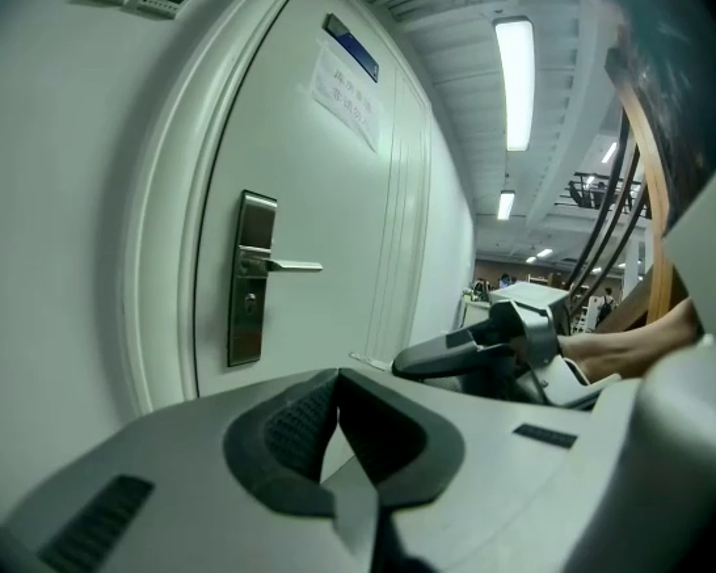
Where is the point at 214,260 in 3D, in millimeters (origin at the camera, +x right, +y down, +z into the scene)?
(-234, -41, 273)

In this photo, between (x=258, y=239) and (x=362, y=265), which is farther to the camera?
(x=362, y=265)

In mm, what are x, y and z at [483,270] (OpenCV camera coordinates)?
(2985, -344, 4366)

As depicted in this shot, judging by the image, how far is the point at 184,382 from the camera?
0.247 m

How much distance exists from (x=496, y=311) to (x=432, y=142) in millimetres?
1337

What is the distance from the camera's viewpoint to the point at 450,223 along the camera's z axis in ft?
5.145

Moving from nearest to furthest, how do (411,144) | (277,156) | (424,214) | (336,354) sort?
(277,156), (336,354), (411,144), (424,214)

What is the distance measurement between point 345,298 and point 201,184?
45.0 cm

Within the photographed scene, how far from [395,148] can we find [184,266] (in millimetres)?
811

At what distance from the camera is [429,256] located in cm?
117.1

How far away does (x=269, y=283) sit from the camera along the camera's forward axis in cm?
36.8

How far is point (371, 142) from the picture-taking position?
0.561 meters

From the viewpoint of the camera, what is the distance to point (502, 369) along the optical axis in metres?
0.140

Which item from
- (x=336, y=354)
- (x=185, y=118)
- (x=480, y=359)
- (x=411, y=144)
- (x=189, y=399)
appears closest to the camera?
(x=480, y=359)

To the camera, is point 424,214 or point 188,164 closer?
point 188,164

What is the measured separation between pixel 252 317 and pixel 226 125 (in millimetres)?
354

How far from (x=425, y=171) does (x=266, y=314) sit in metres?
1.067

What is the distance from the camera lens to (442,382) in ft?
0.531

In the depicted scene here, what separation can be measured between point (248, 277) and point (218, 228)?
10.0 centimetres

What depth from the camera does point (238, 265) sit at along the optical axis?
0.988 ft

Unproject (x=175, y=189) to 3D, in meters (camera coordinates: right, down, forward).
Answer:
(-0.257, -0.137, 0.192)

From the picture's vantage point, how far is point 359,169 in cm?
53.5

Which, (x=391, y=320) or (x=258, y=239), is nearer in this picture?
(x=258, y=239)
